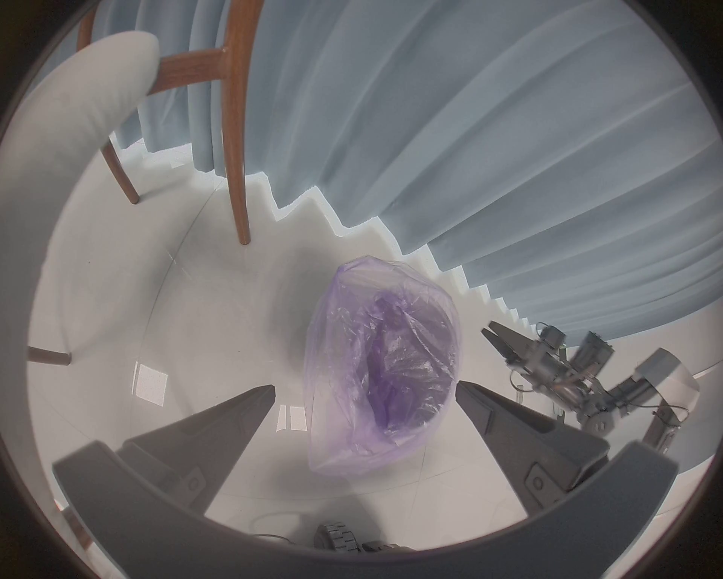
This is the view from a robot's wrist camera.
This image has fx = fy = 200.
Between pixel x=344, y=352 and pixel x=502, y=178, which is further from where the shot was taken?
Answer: Pixel x=502, y=178.
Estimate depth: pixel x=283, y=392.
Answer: 15.1 in.
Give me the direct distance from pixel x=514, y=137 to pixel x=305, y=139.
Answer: 15.9 in.
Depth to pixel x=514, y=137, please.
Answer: 9.8 in.
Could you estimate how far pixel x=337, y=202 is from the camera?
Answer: 20.3 in.
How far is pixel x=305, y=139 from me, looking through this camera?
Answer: 12.2 in.
